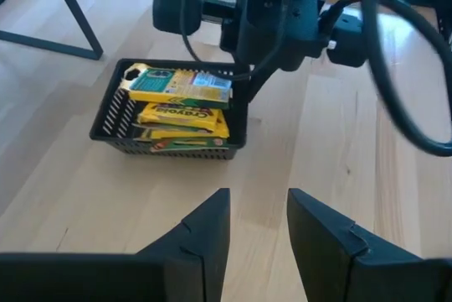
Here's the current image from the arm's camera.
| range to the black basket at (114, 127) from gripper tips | 0.229 m. |
